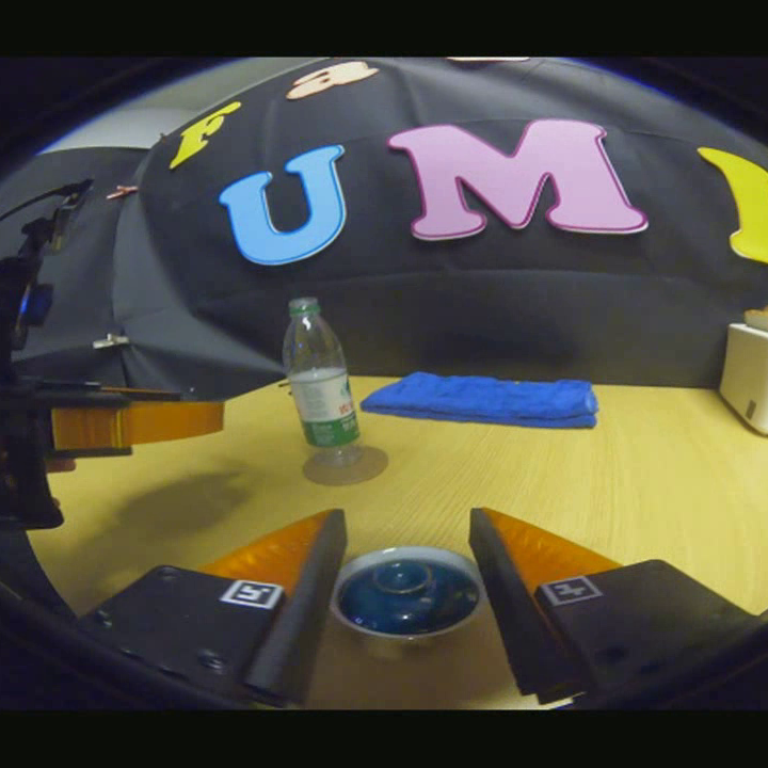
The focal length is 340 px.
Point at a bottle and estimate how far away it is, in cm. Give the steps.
Pixel: (314, 355)
Edge pixels: (291, 389), (348, 375)
Size in the image = √((348 - 291)² + (389 - 375)²) = 59 px
True size ≈ 6.4 cm
Depth = focal length × true size / size in the image = 340 × 6.4 / 59 = 36.9 cm
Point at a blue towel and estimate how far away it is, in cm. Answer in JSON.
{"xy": [457, 398], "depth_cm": 53.7}
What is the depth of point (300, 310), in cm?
33.8
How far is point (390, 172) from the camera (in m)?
0.479
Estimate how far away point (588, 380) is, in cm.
56.5
